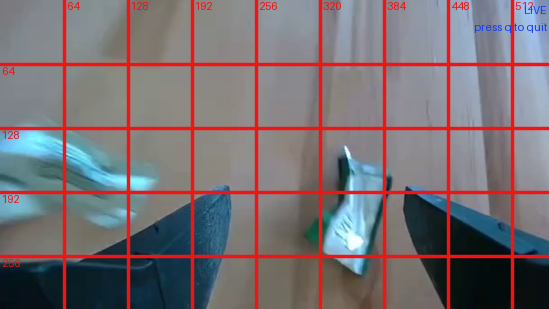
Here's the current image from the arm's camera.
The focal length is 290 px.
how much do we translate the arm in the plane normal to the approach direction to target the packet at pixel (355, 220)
Translate 0.019 m right and 0.024 m down.
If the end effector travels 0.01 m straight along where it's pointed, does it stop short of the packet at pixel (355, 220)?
yes
